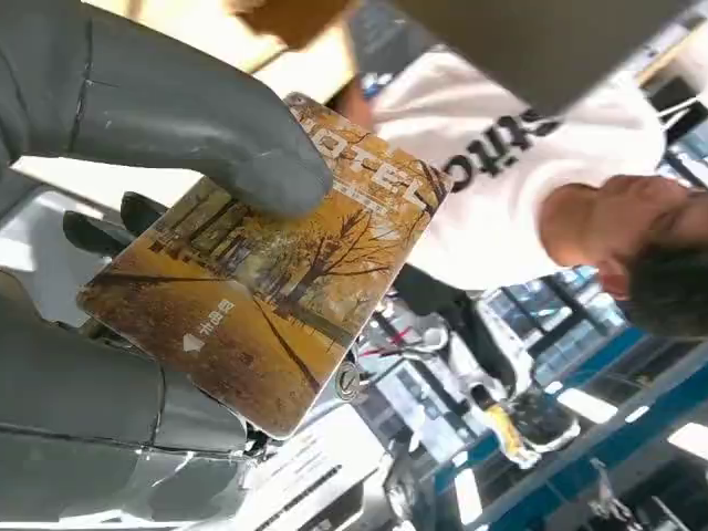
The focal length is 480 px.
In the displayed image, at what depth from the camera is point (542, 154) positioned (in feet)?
2.600

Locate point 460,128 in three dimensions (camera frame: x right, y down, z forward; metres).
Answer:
(0.174, -0.226, 0.808)

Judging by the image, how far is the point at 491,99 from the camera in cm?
79.1

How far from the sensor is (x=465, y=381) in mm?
1727

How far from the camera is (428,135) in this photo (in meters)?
0.819

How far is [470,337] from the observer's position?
1.784m

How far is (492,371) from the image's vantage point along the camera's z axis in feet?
5.751

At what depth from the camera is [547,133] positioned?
2.588 feet

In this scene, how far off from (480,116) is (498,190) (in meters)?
0.125

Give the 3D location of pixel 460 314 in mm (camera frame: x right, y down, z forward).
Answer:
(392, 184, 1817)

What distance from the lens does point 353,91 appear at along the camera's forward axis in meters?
0.625

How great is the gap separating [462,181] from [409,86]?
0.602ft

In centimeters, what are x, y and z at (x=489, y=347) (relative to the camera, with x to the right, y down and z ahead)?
(48.7, 30.0, 177.7)

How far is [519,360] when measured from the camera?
1.780 metres
